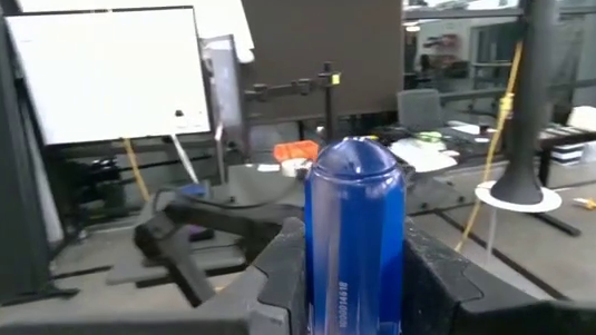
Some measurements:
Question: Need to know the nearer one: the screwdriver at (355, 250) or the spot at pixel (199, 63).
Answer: The screwdriver at (355, 250).

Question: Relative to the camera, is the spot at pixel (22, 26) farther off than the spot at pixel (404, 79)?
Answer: No.

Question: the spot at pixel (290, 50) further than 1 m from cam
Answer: Yes.

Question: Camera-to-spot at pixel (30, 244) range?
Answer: 2.39 m.

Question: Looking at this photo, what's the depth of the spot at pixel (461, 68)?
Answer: 3.70 m.

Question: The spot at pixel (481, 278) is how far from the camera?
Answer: 0.07 m.

